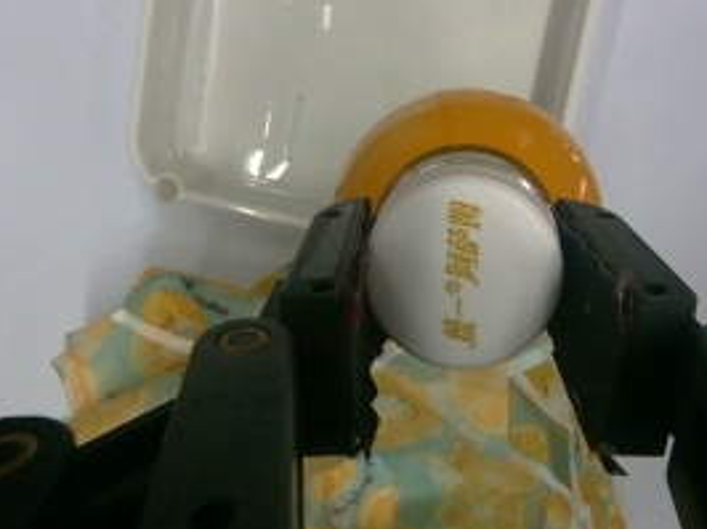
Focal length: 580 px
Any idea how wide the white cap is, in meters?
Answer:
approximately 0.03 m
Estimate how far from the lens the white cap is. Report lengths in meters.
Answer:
approximately 0.09 m
